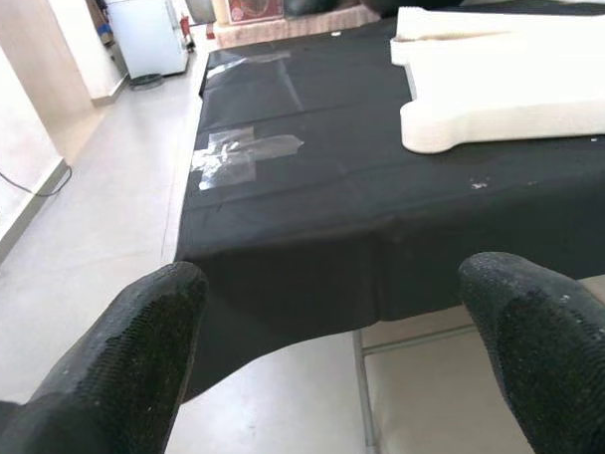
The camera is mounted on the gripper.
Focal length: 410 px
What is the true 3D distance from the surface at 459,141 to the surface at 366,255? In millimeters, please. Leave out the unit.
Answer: 155
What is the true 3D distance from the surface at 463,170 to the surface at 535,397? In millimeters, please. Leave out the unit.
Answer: 320
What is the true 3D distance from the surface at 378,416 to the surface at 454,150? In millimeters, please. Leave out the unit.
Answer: 795
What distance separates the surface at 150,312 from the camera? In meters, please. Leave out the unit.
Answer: 0.075
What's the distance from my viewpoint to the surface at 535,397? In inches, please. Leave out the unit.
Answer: 2.8
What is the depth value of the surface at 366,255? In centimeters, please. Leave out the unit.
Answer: 32.6
